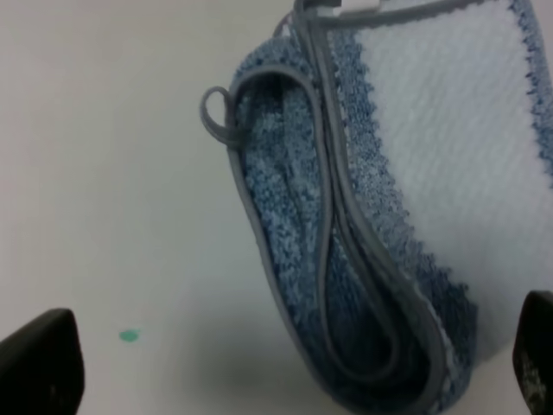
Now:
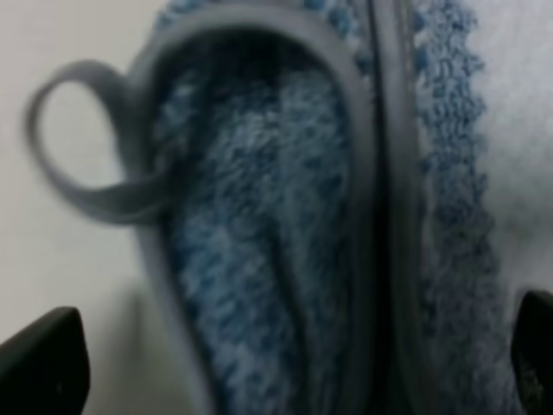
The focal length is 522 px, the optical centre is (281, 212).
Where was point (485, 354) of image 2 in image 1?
on the gripper
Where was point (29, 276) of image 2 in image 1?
[153, 216]
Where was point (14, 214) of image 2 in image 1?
[145, 182]
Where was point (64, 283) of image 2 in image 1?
[170, 220]
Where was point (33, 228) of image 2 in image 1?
[154, 190]
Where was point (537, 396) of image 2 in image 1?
on the gripper
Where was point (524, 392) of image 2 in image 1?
on the gripper
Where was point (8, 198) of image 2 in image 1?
[142, 173]
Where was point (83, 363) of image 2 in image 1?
on the gripper
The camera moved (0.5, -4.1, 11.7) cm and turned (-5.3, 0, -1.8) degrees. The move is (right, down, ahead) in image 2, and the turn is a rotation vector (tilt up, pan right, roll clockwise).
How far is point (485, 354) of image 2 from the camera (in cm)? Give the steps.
Match in image 1: it moves with the camera, so can't triangulate
Estimated depth ~ 9.4 cm
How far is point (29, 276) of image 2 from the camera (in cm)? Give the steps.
Match in image 1: (153, 216)
Lens distortion: small
With the camera's turn undone = (153, 216) rotated by (5.3, 0, 1.8) degrees = (153, 164)
Parallax in x = 153 - 29 = 124 px
Pixels from centre = 153 - 281 = -128 px
Depth = (focal length * move right - pixels from centre * move ahead) / parallax = (522 * 0.5 - (-128) * 11.7) / 124 = (261 - (-1497.6)) / 124 = 1758.6 / 124 = 14.2 cm
